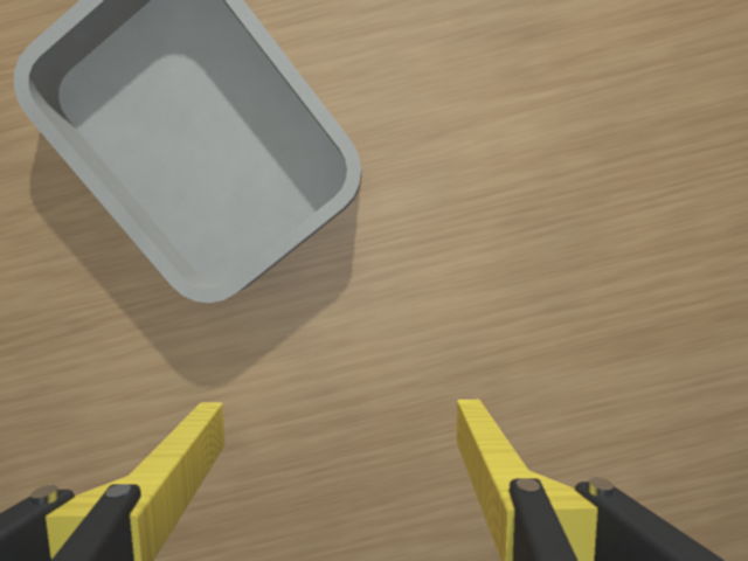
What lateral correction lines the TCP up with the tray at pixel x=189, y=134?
7 centimeters to the left to line up with the tray at pixel x=189, y=134.
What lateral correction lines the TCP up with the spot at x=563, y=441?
11 centimeters to the right to line up with the spot at x=563, y=441.
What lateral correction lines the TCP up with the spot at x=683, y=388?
17 centimeters to the right to line up with the spot at x=683, y=388.
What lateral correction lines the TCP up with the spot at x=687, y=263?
16 centimeters to the right to line up with the spot at x=687, y=263.
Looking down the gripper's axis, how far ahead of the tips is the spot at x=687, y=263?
About 8 centimeters, forward only.
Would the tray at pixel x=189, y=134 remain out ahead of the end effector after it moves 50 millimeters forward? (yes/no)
yes
